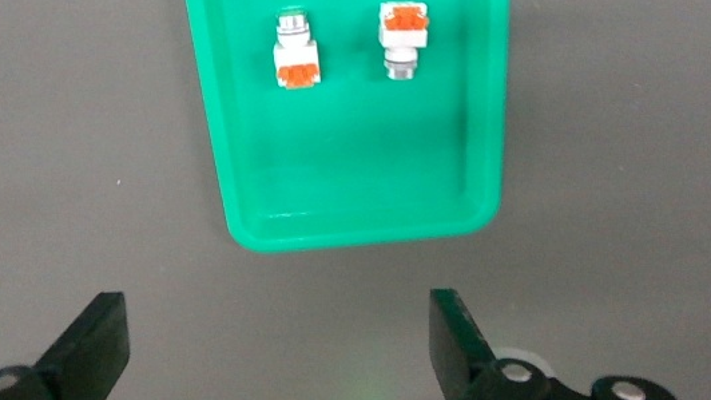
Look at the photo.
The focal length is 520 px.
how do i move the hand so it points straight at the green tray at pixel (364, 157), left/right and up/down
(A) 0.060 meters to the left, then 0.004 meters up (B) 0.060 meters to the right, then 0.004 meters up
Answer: (B)
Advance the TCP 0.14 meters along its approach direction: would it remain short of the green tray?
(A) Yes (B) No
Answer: (A)
